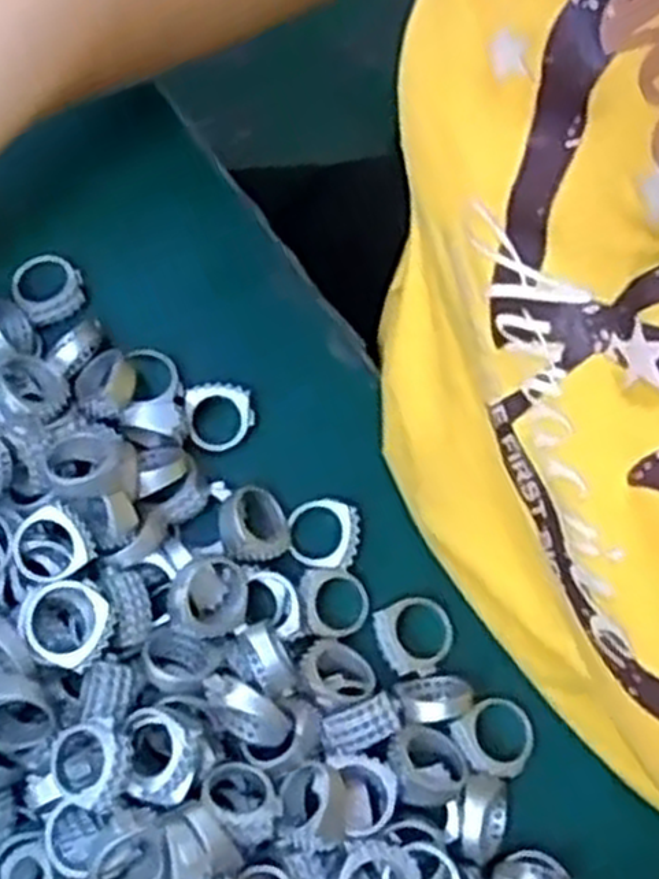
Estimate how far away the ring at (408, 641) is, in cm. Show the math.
Endpoints: (374, 633), (454, 633)
Actual span ~ 2.5 cm
Span in pixels = 454 - 374 = 80 px
Focal length ~ 1050 px
Distance from the camera = focal length * actual span / span in pixels = 1050 * 2.5 / 80 = 32.8 cm
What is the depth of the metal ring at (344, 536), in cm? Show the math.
Endpoints: (289, 532), (360, 532)
Actual span ~ 2.3 cm
Span in pixels = 360 - 289 = 71 px
Distance from the camera = focal length * actual span / span in pixels = 1050 * 2.3 / 71 = 34.0 cm
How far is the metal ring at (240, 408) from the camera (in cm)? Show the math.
Endpoints: (185, 414), (255, 414)
Actual span ~ 2.3 cm
Span in pixels = 255 - 185 = 70 px
Distance from the camera = focal length * actual span / span in pixels = 1050 * 2.3 / 70 = 34.5 cm
